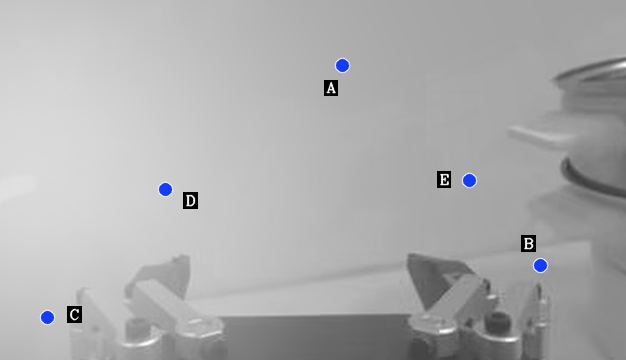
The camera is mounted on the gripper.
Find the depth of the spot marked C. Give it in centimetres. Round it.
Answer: About 74 cm.
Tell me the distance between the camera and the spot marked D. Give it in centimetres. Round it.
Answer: About 70 cm.
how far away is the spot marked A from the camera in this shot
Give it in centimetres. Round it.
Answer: About 66 cm.
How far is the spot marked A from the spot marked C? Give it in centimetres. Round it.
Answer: About 53 cm.
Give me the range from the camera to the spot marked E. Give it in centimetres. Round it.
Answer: About 68 cm.
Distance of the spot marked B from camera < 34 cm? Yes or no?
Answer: No.
